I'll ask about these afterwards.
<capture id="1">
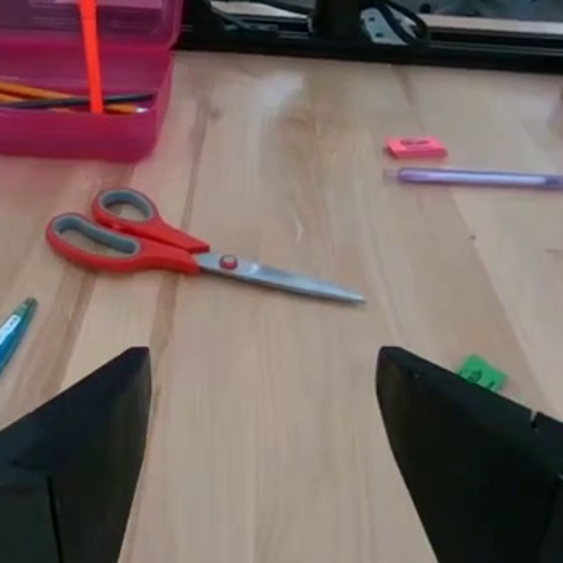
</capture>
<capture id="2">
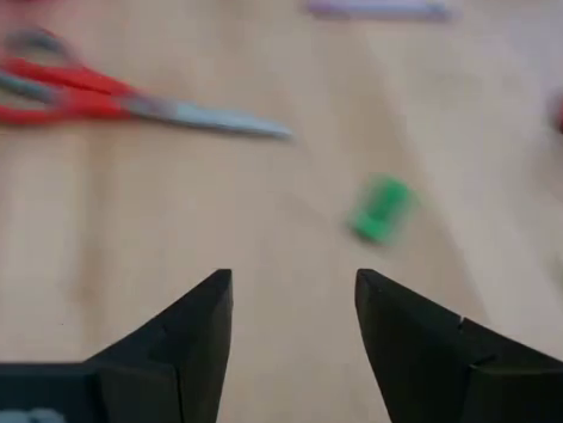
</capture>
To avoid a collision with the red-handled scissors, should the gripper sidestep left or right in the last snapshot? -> right
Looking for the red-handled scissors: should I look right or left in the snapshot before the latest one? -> left
